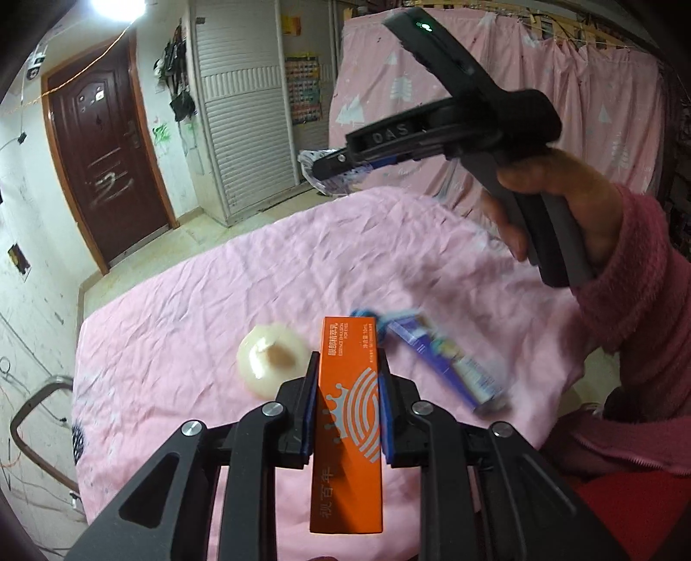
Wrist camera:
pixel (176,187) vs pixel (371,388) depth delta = 184 centimetres
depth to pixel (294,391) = 9 centimetres
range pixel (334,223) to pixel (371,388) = 30 centimetres
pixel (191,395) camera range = 18 centimetres
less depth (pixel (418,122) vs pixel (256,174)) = pixel (418,122)
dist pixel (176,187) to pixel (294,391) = 261 centimetres
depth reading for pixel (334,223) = 37 centimetres
